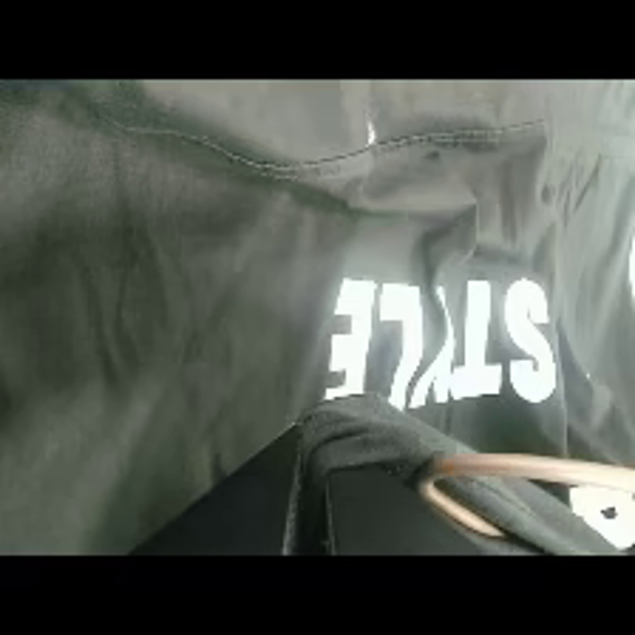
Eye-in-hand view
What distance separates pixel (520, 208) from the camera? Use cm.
46 cm
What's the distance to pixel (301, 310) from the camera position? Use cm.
34 cm
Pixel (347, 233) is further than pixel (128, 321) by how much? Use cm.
7 cm
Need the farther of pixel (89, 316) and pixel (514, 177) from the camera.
Pixel (514, 177)
